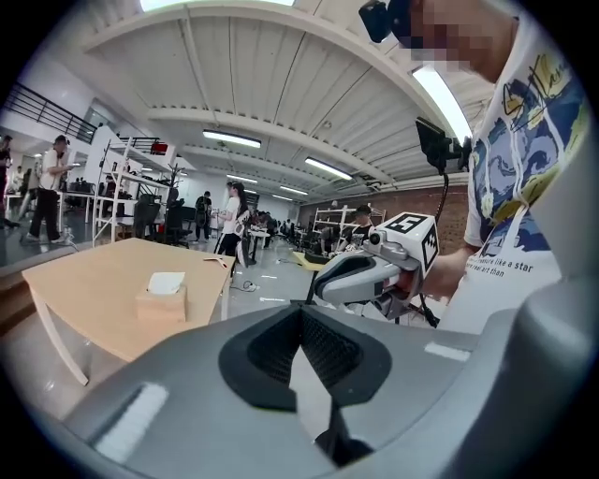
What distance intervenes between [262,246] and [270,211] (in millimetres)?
1393

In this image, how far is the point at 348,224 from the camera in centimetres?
388.5

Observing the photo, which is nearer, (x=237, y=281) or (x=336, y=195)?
(x=237, y=281)

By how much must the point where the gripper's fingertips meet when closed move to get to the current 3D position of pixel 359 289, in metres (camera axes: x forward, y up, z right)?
(0.038, -0.005, 0.061)

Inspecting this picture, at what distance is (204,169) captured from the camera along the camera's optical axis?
447.0 cm

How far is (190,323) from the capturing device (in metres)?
0.35

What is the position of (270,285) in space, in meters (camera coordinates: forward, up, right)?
(2.362, -0.835, -0.488)

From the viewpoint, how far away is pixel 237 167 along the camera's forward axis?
457.7 centimetres

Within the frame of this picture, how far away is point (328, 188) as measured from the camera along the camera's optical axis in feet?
15.92

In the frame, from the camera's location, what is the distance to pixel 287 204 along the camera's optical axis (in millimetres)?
5527

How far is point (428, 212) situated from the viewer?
7.580 feet

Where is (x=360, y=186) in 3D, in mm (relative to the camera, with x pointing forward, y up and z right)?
(3807, 1505, 1806)

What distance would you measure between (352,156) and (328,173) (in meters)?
1.43

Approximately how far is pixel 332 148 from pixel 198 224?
13.738 feet

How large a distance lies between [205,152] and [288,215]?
3659 mm

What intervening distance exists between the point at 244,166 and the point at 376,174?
164.97 inches

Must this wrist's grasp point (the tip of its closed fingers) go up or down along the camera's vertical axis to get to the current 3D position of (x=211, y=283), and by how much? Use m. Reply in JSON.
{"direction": "down", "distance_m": 0.182}

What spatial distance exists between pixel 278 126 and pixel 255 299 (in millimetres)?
2960

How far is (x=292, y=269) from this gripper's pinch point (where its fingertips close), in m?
3.36

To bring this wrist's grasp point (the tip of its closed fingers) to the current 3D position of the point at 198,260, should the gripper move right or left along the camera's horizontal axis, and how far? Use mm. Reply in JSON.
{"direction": "left", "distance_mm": 708}

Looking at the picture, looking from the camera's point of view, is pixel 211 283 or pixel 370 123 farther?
pixel 370 123

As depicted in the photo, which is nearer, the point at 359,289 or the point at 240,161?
the point at 359,289

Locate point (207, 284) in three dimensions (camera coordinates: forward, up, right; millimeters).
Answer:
(614, -235, -457)

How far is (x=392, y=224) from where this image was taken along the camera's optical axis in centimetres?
19.8

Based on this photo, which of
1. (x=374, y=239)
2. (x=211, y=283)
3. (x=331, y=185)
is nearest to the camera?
(x=374, y=239)

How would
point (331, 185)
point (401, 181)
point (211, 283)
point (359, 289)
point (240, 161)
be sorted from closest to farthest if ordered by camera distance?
1. point (359, 289)
2. point (211, 283)
3. point (401, 181)
4. point (240, 161)
5. point (331, 185)

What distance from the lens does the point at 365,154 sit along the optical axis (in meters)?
2.59
